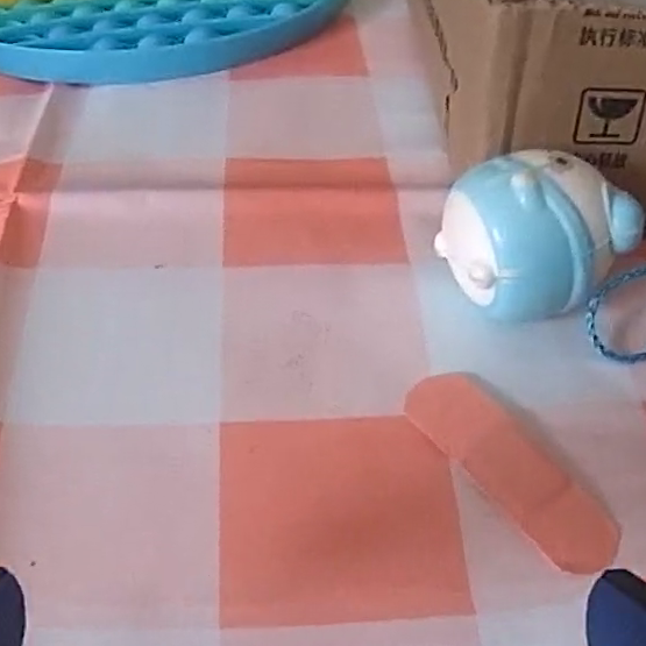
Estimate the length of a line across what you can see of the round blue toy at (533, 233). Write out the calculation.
Real size ≈ 4.5 cm
Opposite edges: (465, 173), (595, 288)
Size in the image = √((595 − 465)² + (288 − 173)²) = 174 px
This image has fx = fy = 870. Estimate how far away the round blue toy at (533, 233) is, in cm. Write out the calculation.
Distance = focal length × real size ÷ size in the image = 870 × 4.5 ÷ 174 = 22.5 cm
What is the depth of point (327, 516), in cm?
19.9
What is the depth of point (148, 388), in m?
0.224
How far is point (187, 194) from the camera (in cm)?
27.4
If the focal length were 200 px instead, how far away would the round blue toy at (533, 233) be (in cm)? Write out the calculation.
Distance = focal length × real size ÷ size in the image = 200 × 4.5 ÷ 174 = 5.2 cm
